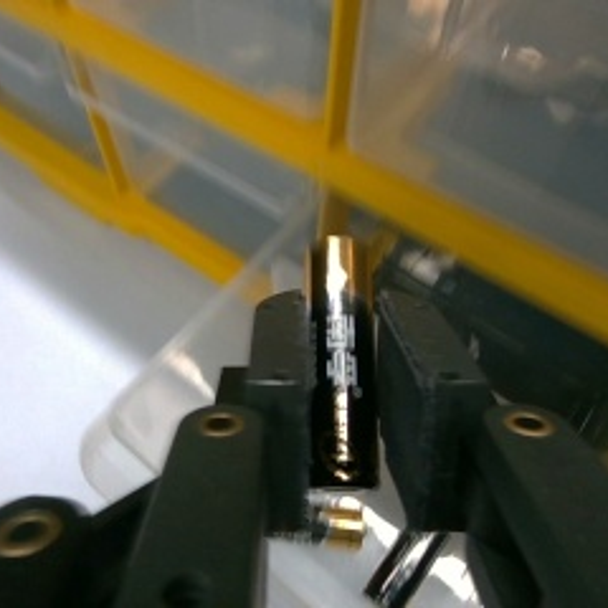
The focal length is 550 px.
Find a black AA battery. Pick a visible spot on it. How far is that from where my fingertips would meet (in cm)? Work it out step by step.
Where the fingertips would meet: at (336, 335), depth ≈ 11.2 cm
Black AA battery: at (343, 424), depth ≈ 8.0 cm
Forward = object depth - fingertip depth = 8.0 - 11.2 = -3.2 cm
Right of the fingertips ≈ -0.2 cm
Down from the fingertips ≈ 1.1 cm
Straight-line distance = sqrt(forward^2 + right^2 + down^2) = sqrt((-3.2)^2 + (-0.2)^2 + 1.1^2) = 3.4 cm
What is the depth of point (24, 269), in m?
0.28
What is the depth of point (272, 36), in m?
0.15
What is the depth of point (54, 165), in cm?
29.0
